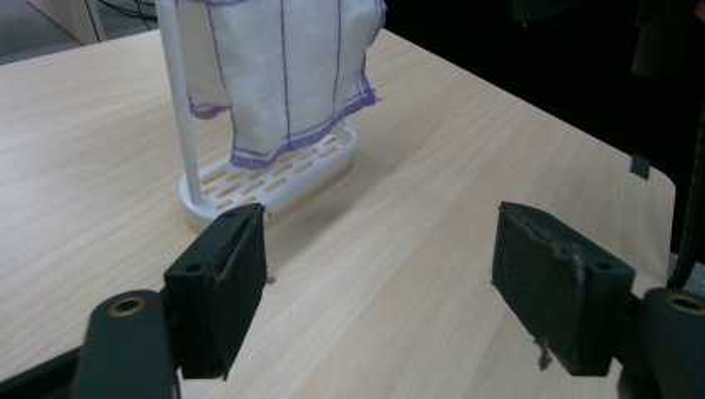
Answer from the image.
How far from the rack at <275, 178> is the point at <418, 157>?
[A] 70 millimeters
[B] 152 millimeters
[B] 152 millimeters

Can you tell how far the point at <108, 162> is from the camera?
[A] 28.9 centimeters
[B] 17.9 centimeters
[A] 28.9 centimeters

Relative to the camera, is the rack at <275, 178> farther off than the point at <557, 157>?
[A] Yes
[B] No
[B] No

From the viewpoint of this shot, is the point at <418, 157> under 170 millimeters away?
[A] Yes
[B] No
[B] No

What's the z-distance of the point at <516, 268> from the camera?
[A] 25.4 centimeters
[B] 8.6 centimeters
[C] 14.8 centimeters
[B] 8.6 centimeters

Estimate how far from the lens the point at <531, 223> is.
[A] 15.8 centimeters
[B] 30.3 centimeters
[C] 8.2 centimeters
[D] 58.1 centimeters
[C] 8.2 centimeters

